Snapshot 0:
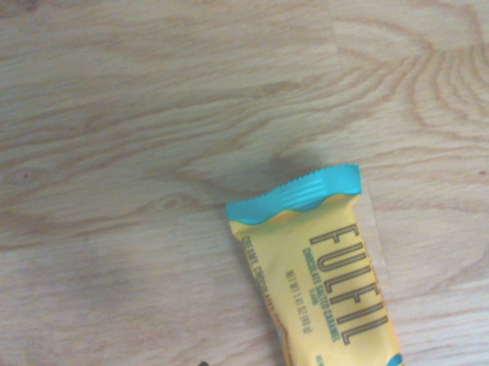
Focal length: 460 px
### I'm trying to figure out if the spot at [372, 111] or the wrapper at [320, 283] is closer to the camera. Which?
The wrapper at [320, 283]

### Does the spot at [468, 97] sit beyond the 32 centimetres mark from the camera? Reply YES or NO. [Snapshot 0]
NO

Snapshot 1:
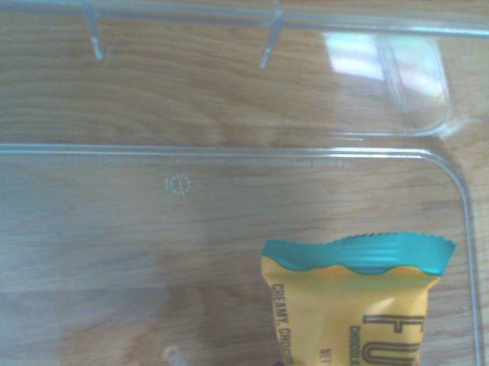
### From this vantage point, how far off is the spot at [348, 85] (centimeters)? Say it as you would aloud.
Eighteen centimetres

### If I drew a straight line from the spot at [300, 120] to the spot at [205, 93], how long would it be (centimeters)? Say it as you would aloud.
Four centimetres

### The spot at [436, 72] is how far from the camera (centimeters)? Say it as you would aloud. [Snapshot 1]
Nineteen centimetres

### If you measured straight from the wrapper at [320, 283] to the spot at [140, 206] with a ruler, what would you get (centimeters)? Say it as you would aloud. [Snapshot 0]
Eight centimetres

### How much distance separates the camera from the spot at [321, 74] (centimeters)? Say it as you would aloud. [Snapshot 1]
Eighteen centimetres

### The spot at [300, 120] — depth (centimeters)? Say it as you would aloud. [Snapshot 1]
Seventeen centimetres

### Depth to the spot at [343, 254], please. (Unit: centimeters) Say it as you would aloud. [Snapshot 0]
Seventeen centimetres

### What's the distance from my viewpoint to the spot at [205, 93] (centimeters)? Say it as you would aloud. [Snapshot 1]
Seventeen centimetres

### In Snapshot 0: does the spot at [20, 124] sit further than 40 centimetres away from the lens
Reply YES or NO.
NO

